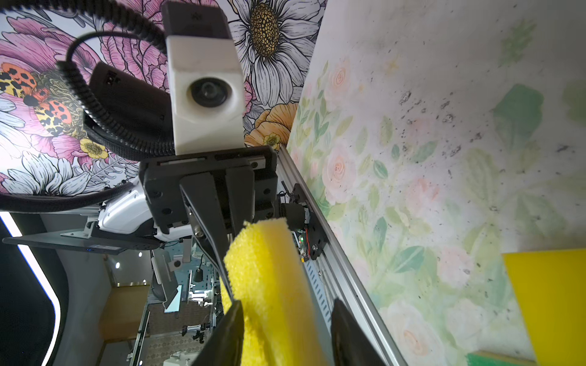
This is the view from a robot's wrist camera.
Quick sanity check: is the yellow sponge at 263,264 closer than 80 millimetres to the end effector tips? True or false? true
